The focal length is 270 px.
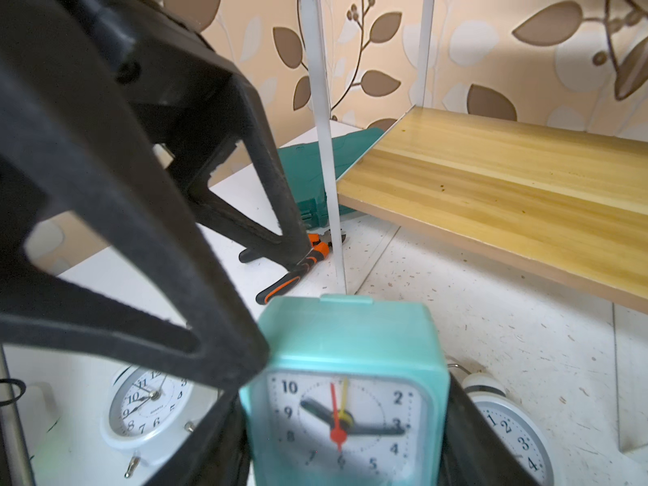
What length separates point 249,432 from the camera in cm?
8.0

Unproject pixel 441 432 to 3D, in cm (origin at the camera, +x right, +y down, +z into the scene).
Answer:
(3.1, 4.7, 7.1)

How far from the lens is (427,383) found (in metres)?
0.068

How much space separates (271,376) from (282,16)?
2.389ft

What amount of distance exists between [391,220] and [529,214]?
9.8cm

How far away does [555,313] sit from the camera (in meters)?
0.304

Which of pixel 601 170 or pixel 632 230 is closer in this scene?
pixel 632 230

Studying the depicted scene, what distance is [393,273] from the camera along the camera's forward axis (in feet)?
1.210

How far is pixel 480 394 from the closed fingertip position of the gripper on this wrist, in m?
0.205

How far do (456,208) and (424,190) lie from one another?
3.1 centimetres

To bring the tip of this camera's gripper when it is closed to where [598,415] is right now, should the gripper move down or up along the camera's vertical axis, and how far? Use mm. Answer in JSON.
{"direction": "down", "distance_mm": 98}

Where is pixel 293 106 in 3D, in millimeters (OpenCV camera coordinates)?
(-76, -333, 710)

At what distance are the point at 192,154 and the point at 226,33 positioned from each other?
1.828 feet

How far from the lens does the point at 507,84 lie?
44.9cm

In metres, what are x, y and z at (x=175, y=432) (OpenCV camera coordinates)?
(-0.133, 0.160, 0.257)

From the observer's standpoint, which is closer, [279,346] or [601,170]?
[279,346]

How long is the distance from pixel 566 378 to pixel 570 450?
0.202ft

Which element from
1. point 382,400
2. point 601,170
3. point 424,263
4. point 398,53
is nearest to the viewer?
point 382,400

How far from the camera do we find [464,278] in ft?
1.149

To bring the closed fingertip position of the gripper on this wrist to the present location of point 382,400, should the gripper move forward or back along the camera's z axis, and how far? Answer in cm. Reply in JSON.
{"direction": "back", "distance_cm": 2.5}

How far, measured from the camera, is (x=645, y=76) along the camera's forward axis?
0.337m

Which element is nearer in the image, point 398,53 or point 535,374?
point 535,374

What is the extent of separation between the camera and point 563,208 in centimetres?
18.9

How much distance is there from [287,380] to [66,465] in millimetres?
343

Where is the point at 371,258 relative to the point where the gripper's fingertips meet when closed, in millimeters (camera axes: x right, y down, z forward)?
(65, -28, 294)

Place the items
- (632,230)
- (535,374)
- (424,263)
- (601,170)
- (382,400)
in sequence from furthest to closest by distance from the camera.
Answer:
(424,263) > (535,374) > (601,170) > (632,230) > (382,400)

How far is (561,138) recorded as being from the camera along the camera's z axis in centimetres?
25.4
